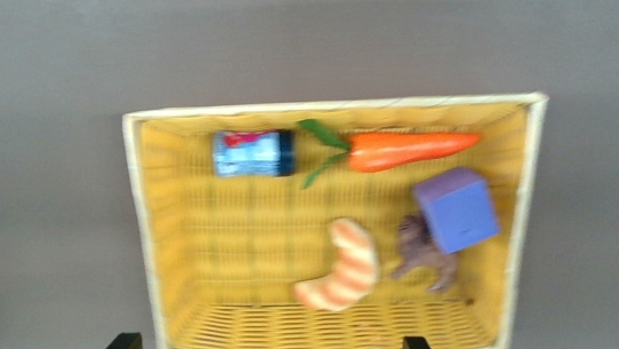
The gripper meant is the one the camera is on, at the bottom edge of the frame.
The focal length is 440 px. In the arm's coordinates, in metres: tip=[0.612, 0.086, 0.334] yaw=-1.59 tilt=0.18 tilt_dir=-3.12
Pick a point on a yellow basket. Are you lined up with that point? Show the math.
Yellow basket: at (228, 243)
Going straight down, the gripper lands at: (290, 161)
Offset right in the picture ≈ -0.074 m
Offset up in the picture ≈ -0.108 m
Picture right, in the arm's axes = (cos(yaw), sin(yaw)) = (cos(-1.59), sin(-1.59)) = (-0.019, -1.000)
Picture up, in the arm's axes = (-sin(yaw), cos(yaw)) = (1.000, -0.019)
Move = offset right · picture right + offset up · picture up = -0.074 · (-0.019, -1.000) + (-0.108) · (1.000, -0.019) = (-0.107, 0.076) m
Target = tip + move = (0.612, 0.086) + (-0.107, 0.076) = (0.505, 0.162) m
Distance to move = √((-0.107)² + 0.076²) = 0.131 m
Lined up (within 0.02 m)? 0.131 ≥ 0.02, so no
